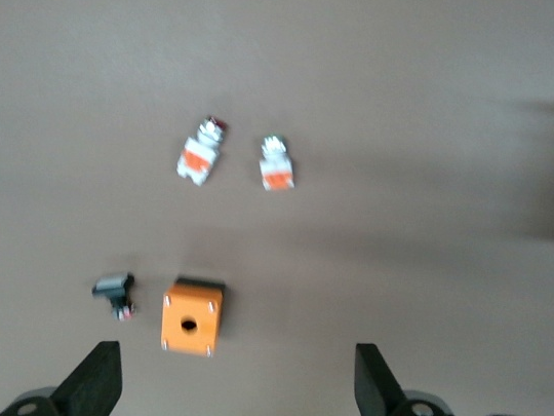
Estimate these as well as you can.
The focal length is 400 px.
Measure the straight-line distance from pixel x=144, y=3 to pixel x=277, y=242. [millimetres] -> Around 344 mm.
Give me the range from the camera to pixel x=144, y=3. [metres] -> I'd say 0.478 m.
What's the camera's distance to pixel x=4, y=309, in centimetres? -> It's 58.5 cm away.
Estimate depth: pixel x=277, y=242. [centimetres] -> I'd say 54.7 cm.
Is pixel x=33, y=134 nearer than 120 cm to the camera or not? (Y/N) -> Y
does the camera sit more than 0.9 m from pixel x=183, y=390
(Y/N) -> N
